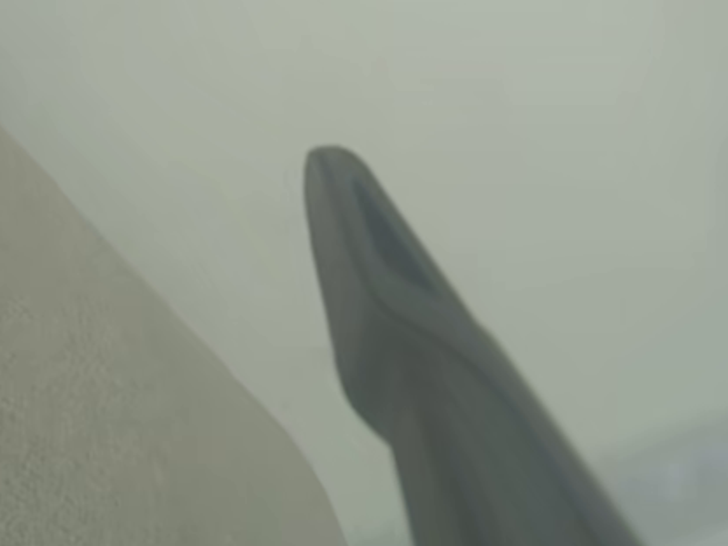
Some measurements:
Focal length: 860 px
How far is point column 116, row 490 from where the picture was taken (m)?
Its depth is about 0.389 meters.
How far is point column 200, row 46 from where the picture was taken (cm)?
About 63.9 centimeters from the camera.
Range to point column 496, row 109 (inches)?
Point column 496, row 109 sits about 30.9 inches away.
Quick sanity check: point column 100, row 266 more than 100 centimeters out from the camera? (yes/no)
No
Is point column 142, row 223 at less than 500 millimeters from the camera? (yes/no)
No
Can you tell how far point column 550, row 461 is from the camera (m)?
0.072 meters, roughly.
